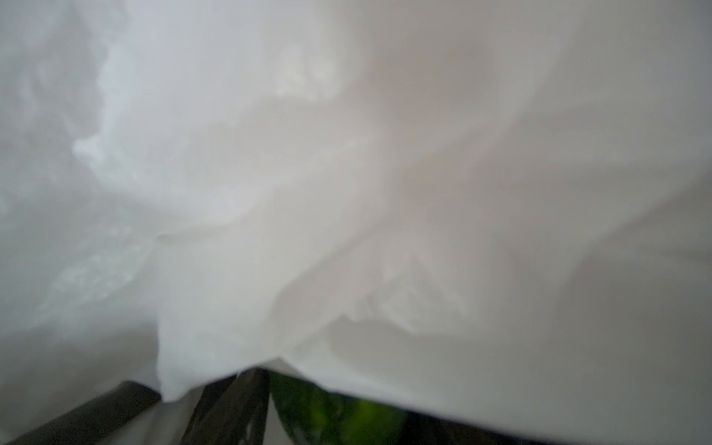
Q1. I want to know how far the point at (245, 417) is from the camera. In metres, please. Format: JSON
A1. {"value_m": 0.068}

Q2. i need the depth for the point at (243, 395)
In metres, please. Format: JSON
A2. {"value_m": 0.071}

Q3. Where along the depth axis is the point at (343, 398), counting from the camera? In metres, please. Format: JSON
A3. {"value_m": 0.073}

